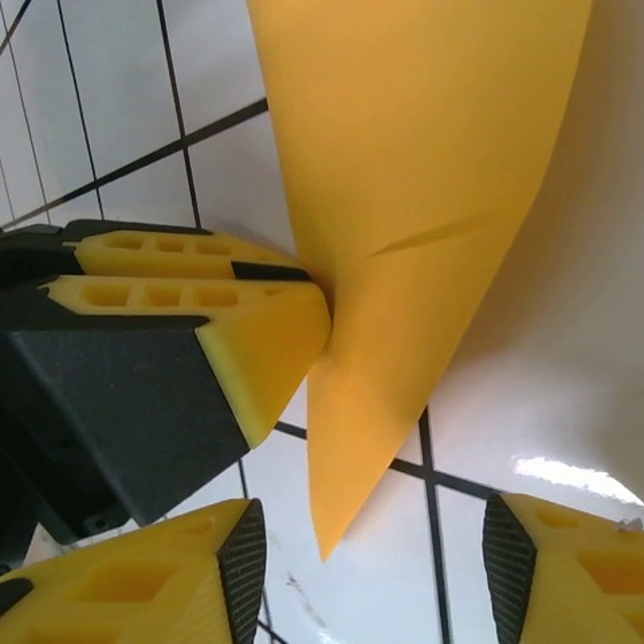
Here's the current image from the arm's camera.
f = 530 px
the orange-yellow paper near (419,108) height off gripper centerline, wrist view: 6.4 centimetres up
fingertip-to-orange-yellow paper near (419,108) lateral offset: 0.9 centimetres right
